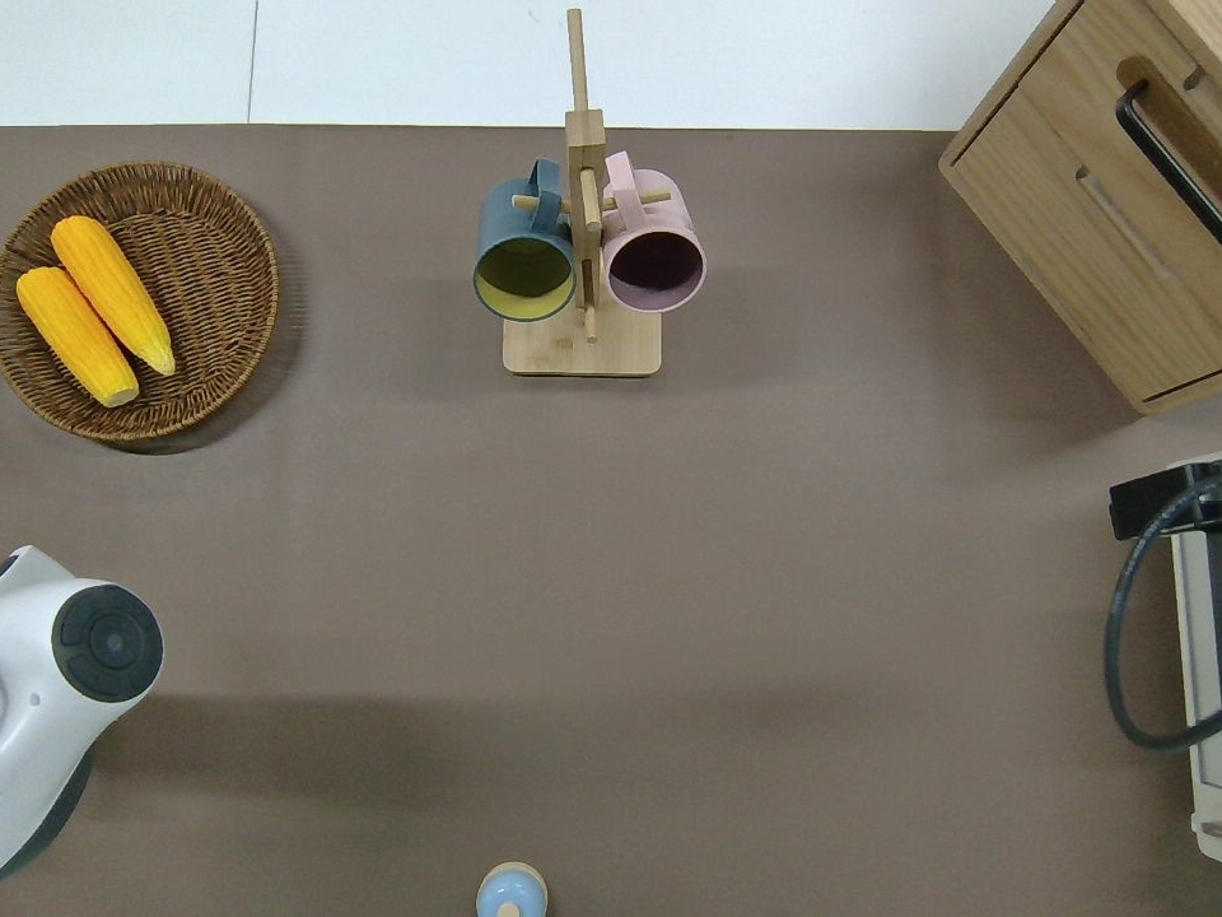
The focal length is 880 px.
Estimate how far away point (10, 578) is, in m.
0.601
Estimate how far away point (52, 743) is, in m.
0.479
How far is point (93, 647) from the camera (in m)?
0.492
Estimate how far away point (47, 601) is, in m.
0.497
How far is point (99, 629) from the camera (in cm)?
49.9
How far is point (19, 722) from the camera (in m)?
0.471
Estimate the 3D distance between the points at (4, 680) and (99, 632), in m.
0.053
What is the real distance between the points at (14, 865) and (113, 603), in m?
0.144
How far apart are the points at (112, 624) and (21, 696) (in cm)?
5.5
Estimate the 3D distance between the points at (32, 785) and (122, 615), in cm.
9.7
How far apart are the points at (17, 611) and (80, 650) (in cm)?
4.8
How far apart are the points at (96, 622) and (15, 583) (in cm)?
15.5
